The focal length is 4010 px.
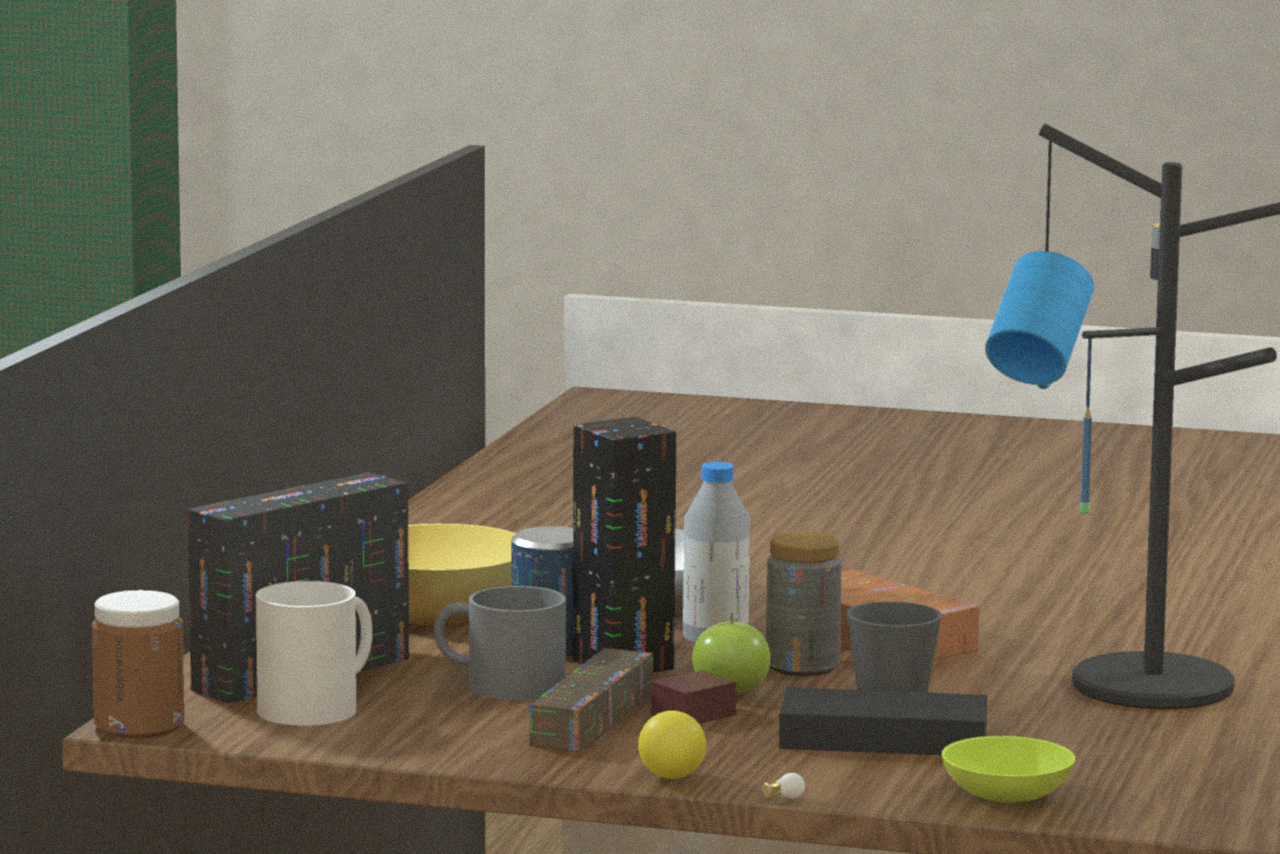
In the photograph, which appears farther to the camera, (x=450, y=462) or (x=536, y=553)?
(x=450, y=462)

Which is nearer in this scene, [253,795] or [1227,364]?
[1227,364]

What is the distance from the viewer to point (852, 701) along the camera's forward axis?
3.482 meters

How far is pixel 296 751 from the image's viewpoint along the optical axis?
3435 millimetres

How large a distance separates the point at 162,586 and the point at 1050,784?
1.070 metres

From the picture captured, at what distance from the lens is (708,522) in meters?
3.751

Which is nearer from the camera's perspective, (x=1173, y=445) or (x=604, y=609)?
(x=604, y=609)

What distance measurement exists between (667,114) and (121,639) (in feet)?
10.393

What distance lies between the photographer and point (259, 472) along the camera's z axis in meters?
4.216

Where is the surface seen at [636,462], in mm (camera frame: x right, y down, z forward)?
(-3, 32, 3623)

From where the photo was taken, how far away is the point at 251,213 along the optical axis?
625.5 centimetres

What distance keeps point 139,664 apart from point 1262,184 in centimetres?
387.7

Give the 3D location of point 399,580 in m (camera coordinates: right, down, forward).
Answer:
(-0.221, 0.141, 3.690)

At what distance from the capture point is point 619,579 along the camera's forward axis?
3.638 meters

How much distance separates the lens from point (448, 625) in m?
3.828

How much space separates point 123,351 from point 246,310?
32.2 cm

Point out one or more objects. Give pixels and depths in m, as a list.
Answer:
- box (624,539): 3.633 m
- block (695,696): 3.514 m

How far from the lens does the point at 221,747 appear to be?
3445 mm
